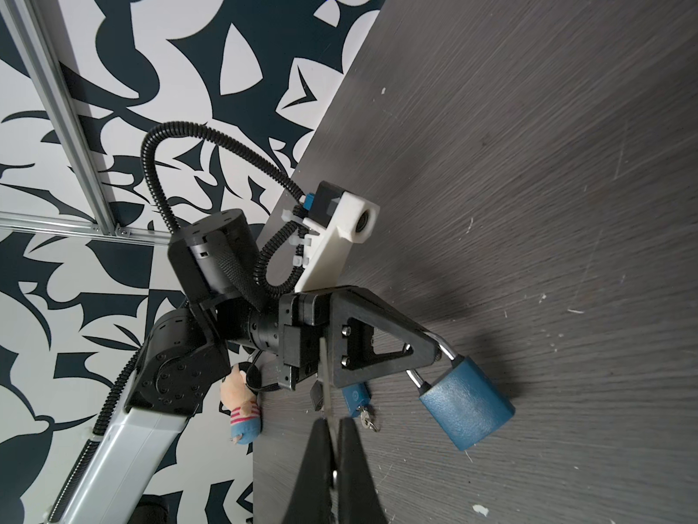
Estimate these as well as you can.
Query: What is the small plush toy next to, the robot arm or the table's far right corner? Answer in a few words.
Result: next to the robot arm
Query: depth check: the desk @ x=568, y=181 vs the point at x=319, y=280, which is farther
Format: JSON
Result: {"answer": "point at x=319, y=280"}
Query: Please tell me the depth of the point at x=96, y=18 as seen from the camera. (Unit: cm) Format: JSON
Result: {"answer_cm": 38.3}
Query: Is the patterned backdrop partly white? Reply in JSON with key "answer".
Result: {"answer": "yes"}
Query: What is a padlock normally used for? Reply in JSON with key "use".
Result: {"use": "locking things shut"}
